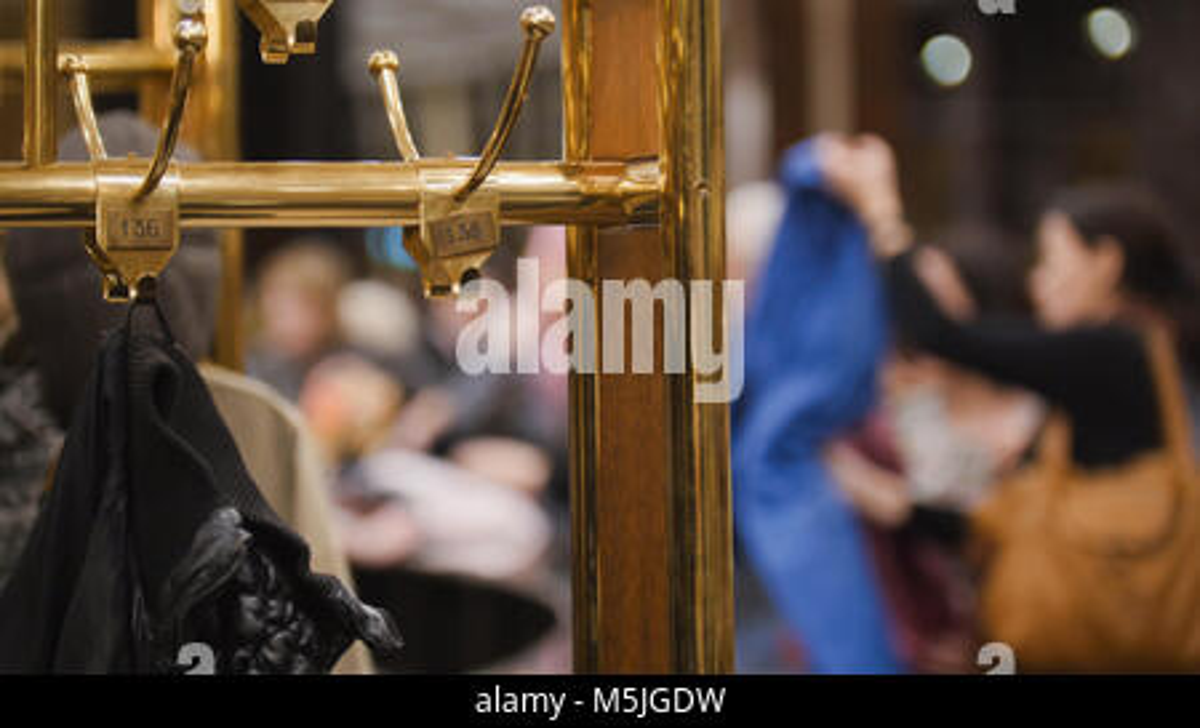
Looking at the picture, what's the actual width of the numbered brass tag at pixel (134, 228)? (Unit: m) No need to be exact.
0.04 meters
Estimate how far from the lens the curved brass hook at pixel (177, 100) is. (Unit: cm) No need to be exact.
It's roughly 95 centimeters from the lens.
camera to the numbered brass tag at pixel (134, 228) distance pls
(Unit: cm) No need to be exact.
Around 98 centimeters.
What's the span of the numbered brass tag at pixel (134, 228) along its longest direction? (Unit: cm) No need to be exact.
Maybe 6 centimeters.
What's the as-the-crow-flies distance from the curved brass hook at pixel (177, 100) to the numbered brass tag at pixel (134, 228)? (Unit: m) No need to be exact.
It comes to 0.07 meters.
